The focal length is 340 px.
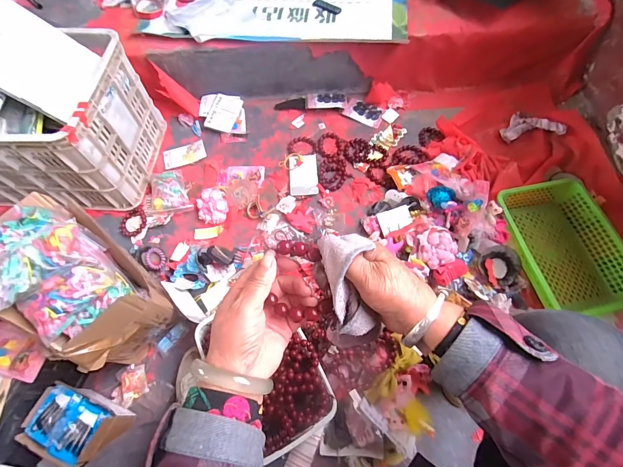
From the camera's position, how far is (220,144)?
1058 mm

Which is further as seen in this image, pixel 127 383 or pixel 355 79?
pixel 355 79

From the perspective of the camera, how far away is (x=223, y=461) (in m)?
0.257

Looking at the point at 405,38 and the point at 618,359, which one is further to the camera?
the point at 405,38

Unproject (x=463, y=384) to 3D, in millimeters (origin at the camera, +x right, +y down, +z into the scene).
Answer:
(127, 126, 283)

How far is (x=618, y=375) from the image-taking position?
0.306 meters

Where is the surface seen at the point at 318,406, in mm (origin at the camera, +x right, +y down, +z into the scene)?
(14, 329, 648)

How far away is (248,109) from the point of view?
3.701 ft

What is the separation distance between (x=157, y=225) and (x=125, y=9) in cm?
72.3

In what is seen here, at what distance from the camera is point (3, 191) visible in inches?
35.79

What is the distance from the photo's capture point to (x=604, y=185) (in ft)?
3.328

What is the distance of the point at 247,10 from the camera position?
1.054 metres

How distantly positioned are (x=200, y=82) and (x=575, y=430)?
3.858 ft

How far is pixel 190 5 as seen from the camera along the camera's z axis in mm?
1053

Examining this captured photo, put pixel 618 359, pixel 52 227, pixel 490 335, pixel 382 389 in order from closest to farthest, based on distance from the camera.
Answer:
pixel 490 335 → pixel 618 359 → pixel 52 227 → pixel 382 389

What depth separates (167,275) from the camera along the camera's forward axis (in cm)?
86.2

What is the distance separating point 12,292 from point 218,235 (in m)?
0.443

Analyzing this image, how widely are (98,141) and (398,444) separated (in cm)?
91.2

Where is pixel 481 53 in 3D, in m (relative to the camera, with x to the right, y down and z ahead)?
(0.527, -0.557, 1.051)

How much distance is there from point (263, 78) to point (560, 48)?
0.915m

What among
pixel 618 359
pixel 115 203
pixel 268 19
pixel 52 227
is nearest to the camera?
pixel 618 359

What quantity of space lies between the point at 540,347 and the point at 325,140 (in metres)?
0.885

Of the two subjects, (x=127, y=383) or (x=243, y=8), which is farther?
(x=243, y=8)
